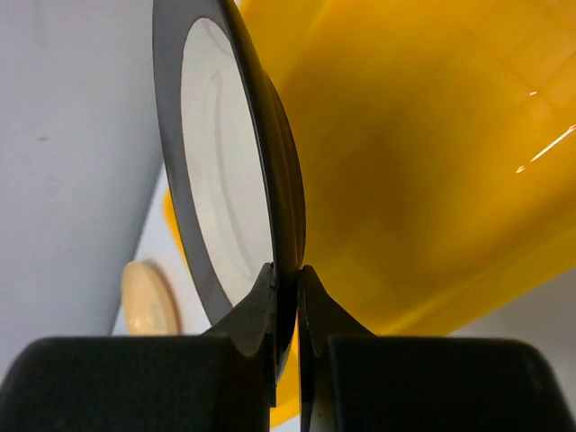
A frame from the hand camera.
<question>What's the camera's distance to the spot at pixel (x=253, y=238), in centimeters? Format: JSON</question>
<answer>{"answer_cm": 21.4}</answer>
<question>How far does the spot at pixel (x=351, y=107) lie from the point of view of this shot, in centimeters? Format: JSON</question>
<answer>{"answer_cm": 26.6}</answer>
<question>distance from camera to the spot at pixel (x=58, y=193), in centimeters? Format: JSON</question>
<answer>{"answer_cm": 52.9}</answer>
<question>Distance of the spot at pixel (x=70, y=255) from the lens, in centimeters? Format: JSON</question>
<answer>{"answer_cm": 64.5}</answer>
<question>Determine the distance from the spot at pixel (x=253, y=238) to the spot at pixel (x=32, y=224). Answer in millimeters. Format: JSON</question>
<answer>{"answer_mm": 512}</answer>
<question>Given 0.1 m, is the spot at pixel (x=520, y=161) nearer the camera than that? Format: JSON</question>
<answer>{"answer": false}</answer>
